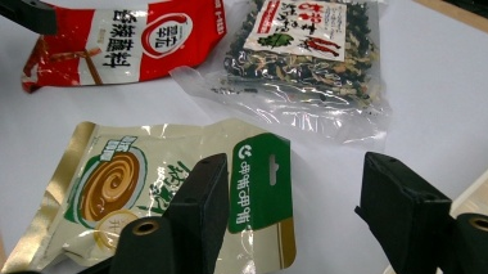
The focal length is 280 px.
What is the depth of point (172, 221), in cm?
6.9
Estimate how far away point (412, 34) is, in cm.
33.3
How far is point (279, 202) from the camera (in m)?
0.17
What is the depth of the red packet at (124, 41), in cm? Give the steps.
Real size ≈ 20.0 cm
Opposite edges: (32, 50), (225, 32)
Size in the image = √((225 − 32)² + (50 − 32)²) = 194 px
Depth = focal length × real size ÷ size in the image = 280 × 20.0 ÷ 194 = 28.9 cm
